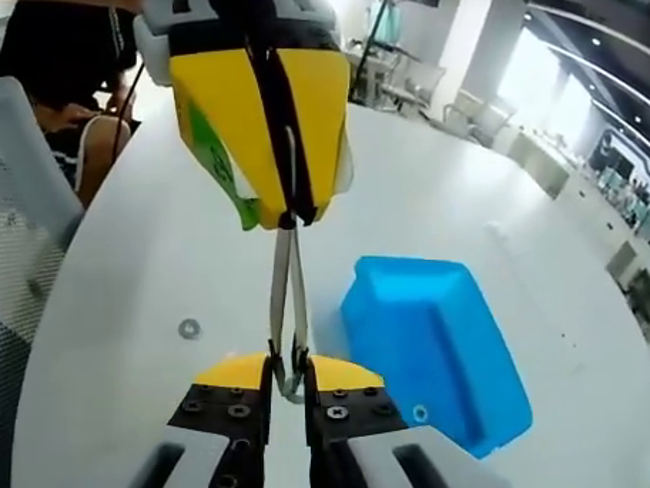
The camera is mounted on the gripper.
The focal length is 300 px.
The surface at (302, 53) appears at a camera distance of 75 mm.
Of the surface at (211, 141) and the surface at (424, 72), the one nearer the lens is the surface at (211, 141).
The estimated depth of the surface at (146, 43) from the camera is 67 mm.
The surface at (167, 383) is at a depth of 162 mm.
